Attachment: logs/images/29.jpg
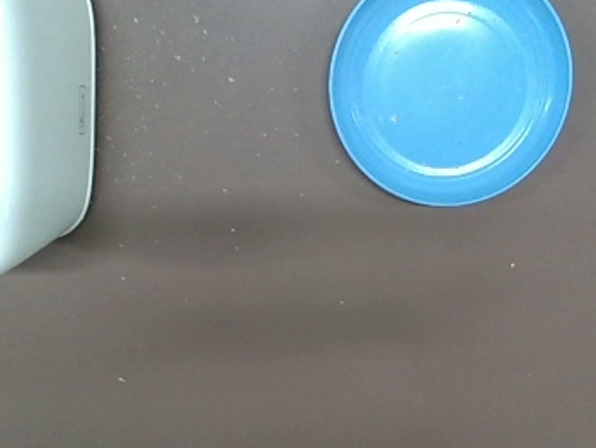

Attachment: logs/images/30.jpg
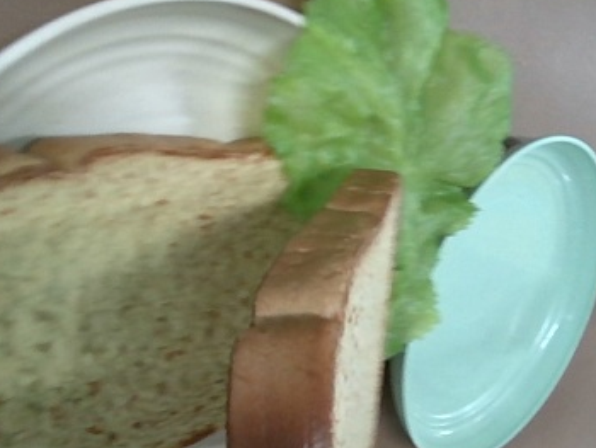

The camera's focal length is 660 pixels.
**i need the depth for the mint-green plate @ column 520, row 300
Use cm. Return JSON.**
{"result_cm": 41.5}

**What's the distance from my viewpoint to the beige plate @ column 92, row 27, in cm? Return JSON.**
{"result_cm": 17.9}

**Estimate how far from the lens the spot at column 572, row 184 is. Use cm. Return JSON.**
{"result_cm": 38.1}

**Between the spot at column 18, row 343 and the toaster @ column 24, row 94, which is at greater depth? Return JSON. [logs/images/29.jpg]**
{"result": "spot at column 18, row 343"}

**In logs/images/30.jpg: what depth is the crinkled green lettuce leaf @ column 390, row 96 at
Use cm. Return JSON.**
{"result_cm": 23.4}

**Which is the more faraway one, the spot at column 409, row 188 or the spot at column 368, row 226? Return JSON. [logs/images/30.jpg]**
{"result": "spot at column 409, row 188"}

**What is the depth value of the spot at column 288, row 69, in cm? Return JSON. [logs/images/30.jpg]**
{"result_cm": 22.1}

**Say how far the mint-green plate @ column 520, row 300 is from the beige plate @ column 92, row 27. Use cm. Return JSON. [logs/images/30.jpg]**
{"result_cm": 32.3}

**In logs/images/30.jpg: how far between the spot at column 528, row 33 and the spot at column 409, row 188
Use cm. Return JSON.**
{"result_cm": 15.7}

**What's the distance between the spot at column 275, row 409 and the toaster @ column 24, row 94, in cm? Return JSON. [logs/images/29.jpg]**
{"result_cm": 36.6}

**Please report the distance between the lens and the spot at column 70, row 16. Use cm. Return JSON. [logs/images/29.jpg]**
{"result_cm": 48.3}

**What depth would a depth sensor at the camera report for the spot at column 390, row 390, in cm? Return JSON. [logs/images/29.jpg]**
{"result_cm": 62.7}

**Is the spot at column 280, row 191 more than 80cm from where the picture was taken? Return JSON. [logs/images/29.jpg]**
{"result": false}

